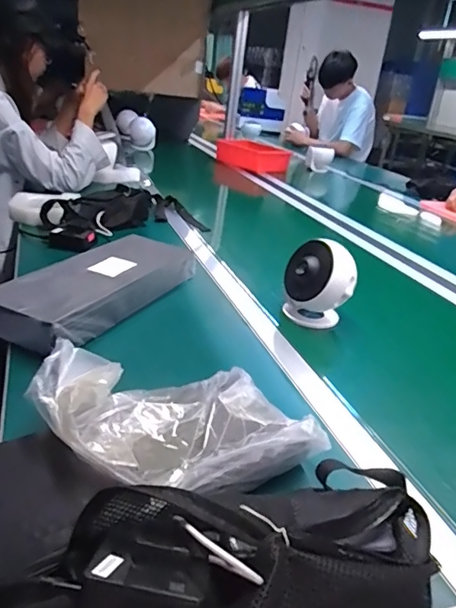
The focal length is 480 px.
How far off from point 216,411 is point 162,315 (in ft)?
1.163

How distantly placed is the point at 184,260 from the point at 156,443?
46.5 cm

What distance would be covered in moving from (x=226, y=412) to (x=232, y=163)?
171.9 centimetres

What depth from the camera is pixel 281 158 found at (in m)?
2.025

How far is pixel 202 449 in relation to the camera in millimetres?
453

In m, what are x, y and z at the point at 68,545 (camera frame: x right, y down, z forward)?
(-0.118, 0.179, 0.360)

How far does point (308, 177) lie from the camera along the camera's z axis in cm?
223.2

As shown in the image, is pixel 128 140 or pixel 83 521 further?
pixel 128 140

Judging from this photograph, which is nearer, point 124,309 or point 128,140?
point 124,309

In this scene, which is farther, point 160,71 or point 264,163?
point 160,71

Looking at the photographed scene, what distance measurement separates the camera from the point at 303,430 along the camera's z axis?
1.506 ft

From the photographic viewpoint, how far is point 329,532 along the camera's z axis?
34.9 centimetres

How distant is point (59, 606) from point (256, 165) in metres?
1.852

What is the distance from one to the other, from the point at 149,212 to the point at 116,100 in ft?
4.849

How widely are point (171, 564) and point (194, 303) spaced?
1.979 ft

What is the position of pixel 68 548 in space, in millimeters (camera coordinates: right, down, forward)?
(-118, 180, 359)

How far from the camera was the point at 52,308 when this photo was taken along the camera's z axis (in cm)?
62.9

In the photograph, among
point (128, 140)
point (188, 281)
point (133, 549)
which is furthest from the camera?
point (128, 140)

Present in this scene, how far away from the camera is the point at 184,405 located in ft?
1.667

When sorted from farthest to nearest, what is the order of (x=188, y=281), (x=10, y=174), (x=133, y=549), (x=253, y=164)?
(x=253, y=164) > (x=10, y=174) > (x=188, y=281) > (x=133, y=549)

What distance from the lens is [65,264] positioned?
0.769 m

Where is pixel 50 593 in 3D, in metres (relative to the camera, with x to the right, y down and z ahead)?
(-0.124, 0.203, 0.340)

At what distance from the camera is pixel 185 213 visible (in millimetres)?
1272
